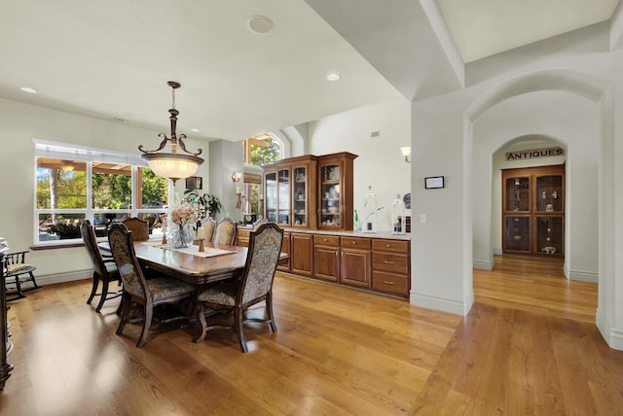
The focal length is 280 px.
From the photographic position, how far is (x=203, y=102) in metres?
4.00

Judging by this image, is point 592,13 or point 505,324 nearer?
point 592,13

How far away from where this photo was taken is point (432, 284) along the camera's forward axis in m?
3.29

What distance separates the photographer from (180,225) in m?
3.45

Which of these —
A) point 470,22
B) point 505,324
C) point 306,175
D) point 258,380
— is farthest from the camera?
point 306,175

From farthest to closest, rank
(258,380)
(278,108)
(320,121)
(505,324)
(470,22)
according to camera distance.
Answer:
1. (320,121)
2. (278,108)
3. (505,324)
4. (470,22)
5. (258,380)

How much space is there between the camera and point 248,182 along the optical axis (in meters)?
7.37

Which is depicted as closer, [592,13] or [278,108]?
[592,13]

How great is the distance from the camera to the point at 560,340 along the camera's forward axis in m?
2.49

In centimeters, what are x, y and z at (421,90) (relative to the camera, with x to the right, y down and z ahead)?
(122, -131, 309)

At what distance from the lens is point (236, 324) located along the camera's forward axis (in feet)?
7.94

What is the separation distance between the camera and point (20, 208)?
13.2ft

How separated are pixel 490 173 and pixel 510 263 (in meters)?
2.02

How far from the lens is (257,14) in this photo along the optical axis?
2193mm

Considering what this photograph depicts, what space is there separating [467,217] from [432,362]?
5.88 feet

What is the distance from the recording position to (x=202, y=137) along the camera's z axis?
5965 millimetres

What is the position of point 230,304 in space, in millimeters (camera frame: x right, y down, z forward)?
(-714, 851, 2432)

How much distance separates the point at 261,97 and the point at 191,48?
1.27 meters

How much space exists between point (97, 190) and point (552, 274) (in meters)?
8.13

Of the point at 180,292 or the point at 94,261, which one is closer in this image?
the point at 180,292

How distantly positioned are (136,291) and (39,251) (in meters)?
3.04

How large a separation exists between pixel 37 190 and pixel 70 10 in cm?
344

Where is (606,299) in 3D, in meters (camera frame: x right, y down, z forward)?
(2.64, 0.82, 2.47)
